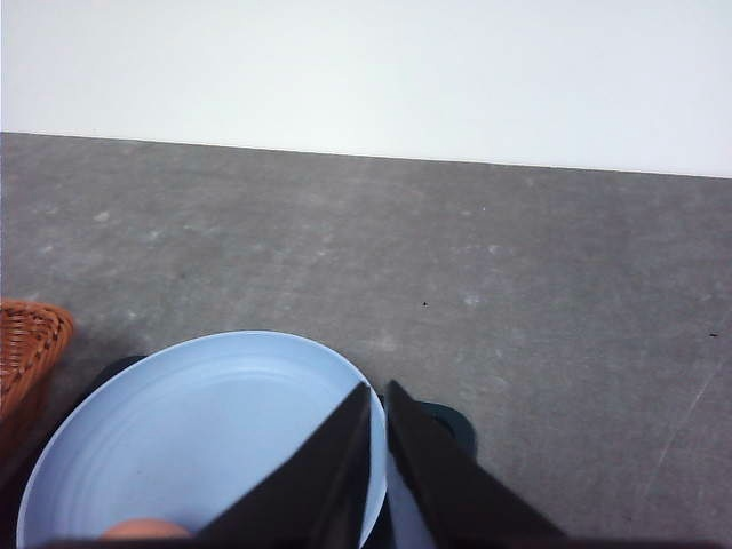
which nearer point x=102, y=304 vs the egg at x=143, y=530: egg at x=143, y=530
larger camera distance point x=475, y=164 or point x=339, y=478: point x=475, y=164
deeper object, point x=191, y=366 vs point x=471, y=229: point x=471, y=229
